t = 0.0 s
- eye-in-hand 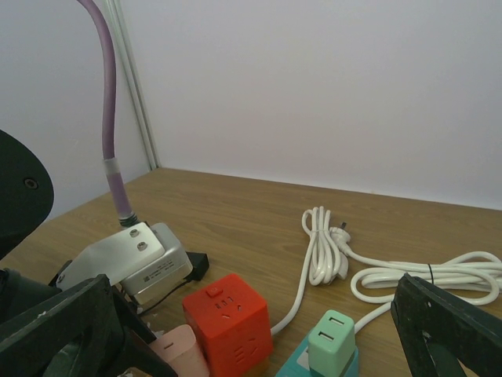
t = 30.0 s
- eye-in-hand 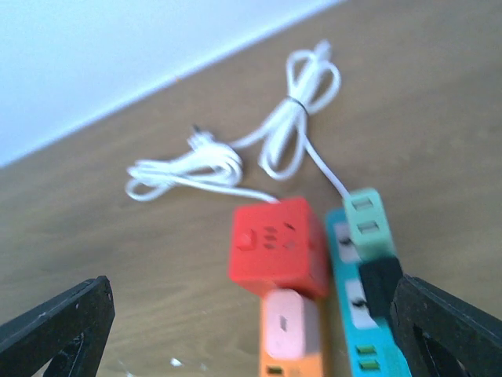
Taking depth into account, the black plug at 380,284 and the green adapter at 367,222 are 43 mm apart.
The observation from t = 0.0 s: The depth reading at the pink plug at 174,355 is 233 mm.
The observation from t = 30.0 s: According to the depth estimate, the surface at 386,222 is 205 mm from the camera.
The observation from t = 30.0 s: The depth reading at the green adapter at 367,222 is 210 mm.
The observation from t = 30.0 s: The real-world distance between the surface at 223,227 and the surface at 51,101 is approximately 464 mm.
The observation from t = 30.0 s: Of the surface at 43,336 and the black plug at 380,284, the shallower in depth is the surface at 43,336.
